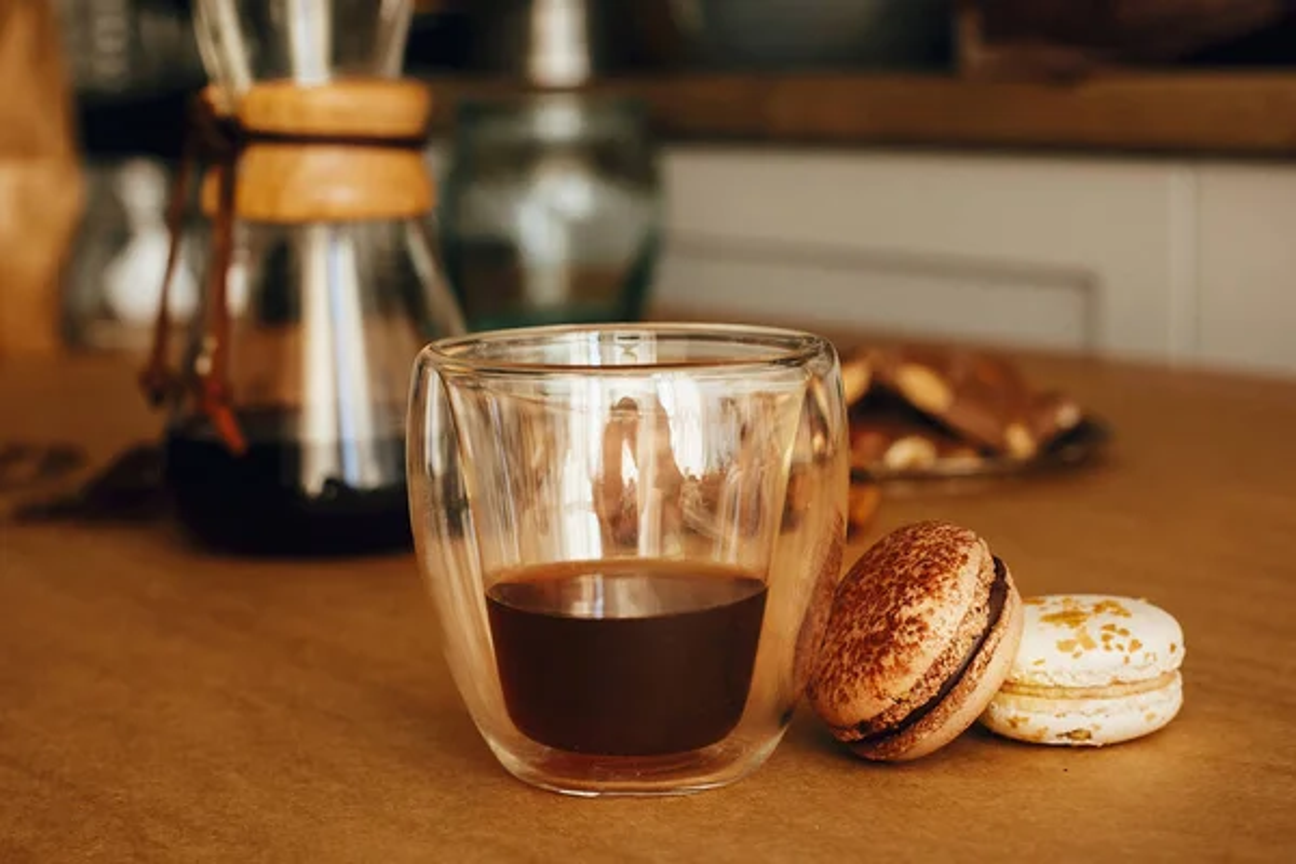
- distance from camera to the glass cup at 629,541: 59 centimeters.
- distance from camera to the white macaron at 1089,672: 60 centimeters.
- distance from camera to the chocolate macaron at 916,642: 58 centimeters.
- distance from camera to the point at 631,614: 58 centimeters.
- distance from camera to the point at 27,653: 72 centimeters.
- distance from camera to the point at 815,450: 59 centimeters.
